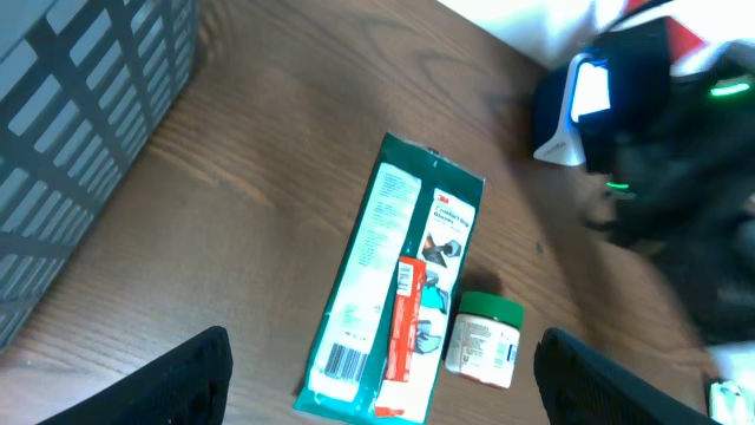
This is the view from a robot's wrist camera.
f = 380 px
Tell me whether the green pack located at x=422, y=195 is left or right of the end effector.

right

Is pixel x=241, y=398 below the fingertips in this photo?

yes

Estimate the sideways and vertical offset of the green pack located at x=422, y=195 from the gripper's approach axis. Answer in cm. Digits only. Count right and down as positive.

(4.8, 10.2)

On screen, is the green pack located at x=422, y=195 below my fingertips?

no

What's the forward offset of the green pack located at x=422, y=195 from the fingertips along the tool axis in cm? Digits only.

32.8

